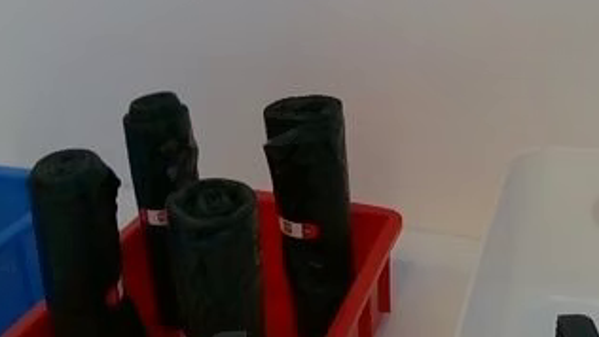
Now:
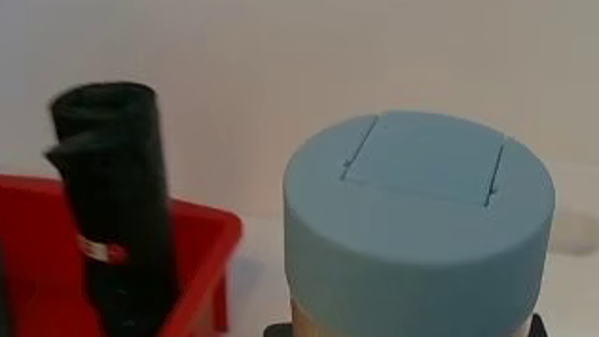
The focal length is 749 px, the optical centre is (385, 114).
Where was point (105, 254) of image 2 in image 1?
[301, 232]
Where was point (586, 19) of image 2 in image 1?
out of view
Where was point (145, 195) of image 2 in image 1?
[334, 182]
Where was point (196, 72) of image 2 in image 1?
[352, 104]
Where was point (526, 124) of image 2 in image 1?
out of view
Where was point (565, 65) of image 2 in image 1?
out of view
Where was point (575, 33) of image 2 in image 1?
out of view
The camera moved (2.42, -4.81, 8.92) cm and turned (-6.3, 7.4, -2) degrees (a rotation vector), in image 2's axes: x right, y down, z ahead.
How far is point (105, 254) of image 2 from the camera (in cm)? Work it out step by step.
Match in image 1: (301, 232)
Lens distortion: small
Without the rotation = (301, 232) rotated by (6.3, -7.4, 2) degrees = (200, 146)
Parallax in y = 146 - 254 = -108 px
Pixels from centre = 146 - 114 = 32 px
Depth = (focal length * move down - pixels from centre * move ahead) / parallax = (749 * (-4.81) - 32 * 8.92) / (-108) = (-3602.69 - 285.44) / (-108) = -3888.13 / (-108) = 36.0 cm
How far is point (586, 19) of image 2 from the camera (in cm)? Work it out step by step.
Match in image 1: out of view, so can't triangulate
Depth by eye: about 43.1 cm
